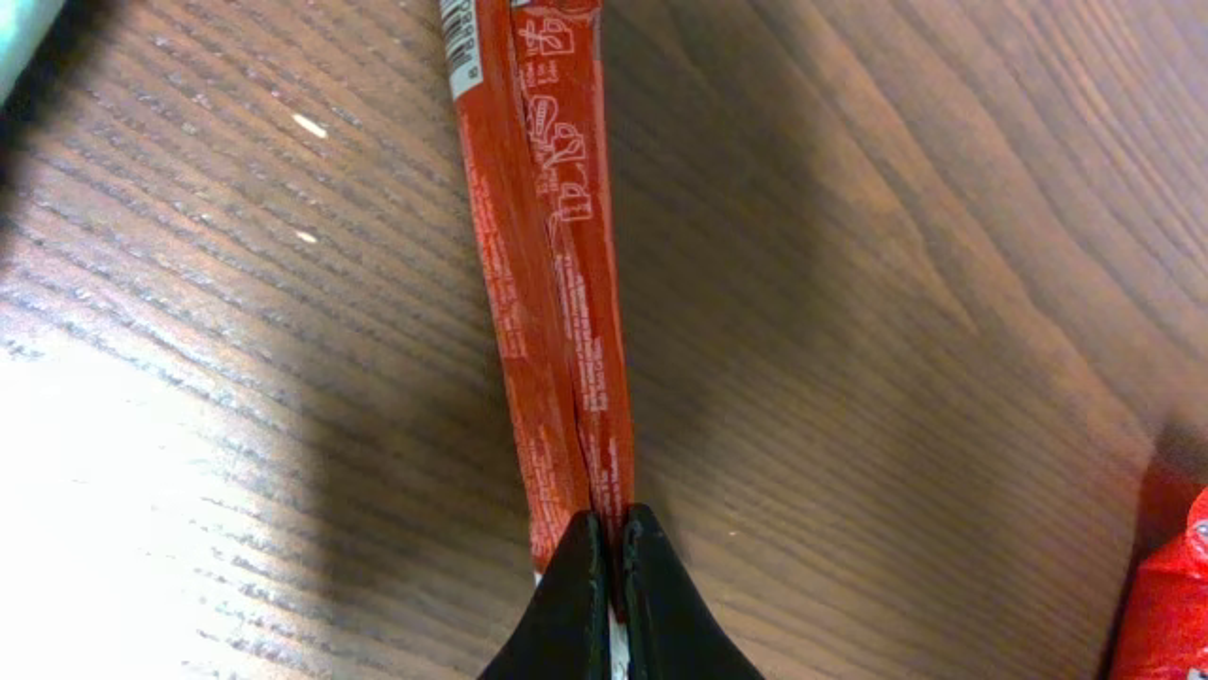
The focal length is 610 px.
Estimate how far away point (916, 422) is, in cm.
16.2
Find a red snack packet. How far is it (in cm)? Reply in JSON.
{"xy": [521, 46], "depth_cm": 10.2}
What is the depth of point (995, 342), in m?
0.173
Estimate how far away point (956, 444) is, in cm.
16.9
